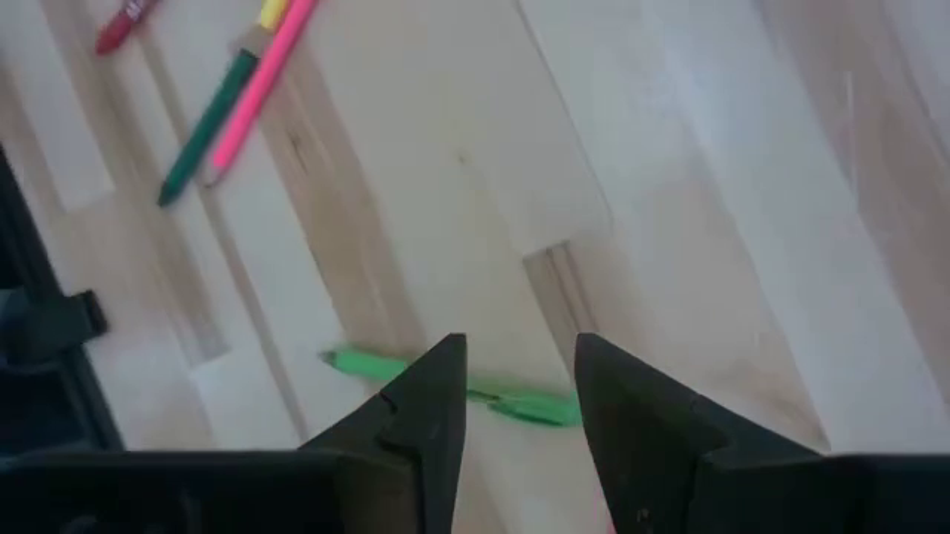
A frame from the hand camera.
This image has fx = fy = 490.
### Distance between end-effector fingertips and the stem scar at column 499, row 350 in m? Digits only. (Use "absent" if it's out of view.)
absent

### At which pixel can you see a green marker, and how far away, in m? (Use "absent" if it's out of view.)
column 533, row 408, 0.210m

